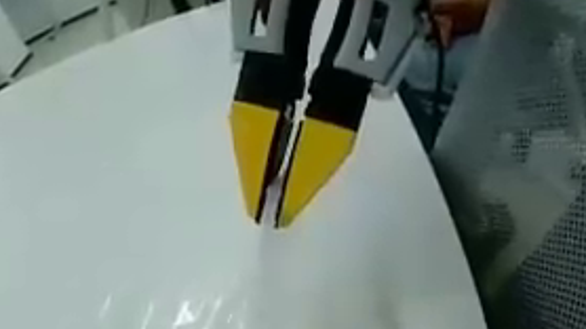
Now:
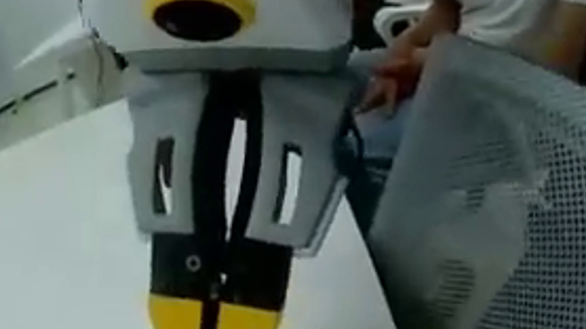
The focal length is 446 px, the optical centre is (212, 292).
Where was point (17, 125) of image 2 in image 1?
[56, 50]
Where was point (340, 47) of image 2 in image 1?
out of view
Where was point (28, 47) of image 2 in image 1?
out of view
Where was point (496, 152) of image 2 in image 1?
[561, 80]
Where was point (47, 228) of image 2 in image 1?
[92, 139]
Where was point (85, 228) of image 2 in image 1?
[132, 139]
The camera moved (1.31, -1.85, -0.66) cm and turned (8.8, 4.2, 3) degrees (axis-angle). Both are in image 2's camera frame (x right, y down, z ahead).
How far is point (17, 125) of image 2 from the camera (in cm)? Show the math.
In image 1: (56, 50)
Lens distortion: too large to triangulate
Depth ≈ 394.1 cm
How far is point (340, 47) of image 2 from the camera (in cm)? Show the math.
In image 1: out of view, so can't triangulate
Depth ≈ 10.9 cm
